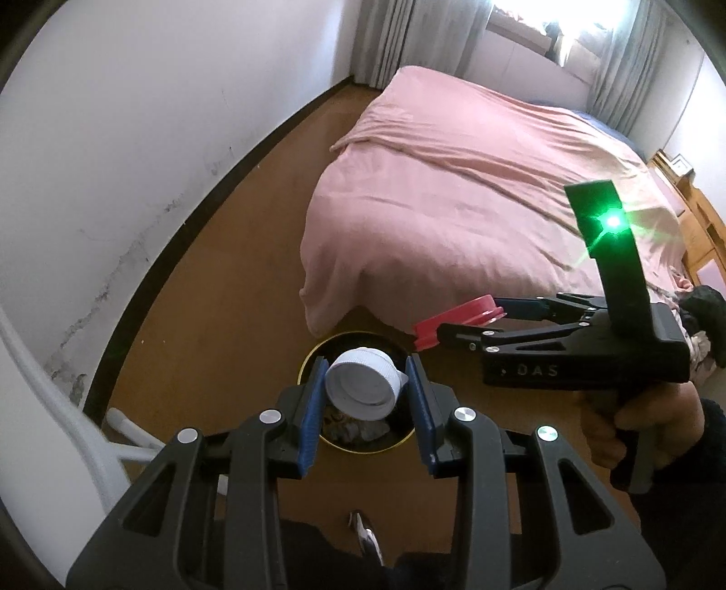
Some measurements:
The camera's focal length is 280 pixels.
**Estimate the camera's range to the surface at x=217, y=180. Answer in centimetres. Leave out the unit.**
95.6

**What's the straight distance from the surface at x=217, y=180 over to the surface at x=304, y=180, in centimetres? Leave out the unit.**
40.0

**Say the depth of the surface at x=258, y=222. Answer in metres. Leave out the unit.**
1.003

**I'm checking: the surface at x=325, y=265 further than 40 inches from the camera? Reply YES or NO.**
NO.

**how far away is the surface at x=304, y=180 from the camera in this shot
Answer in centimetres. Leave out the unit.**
118.1

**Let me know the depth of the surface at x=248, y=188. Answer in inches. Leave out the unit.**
43.4

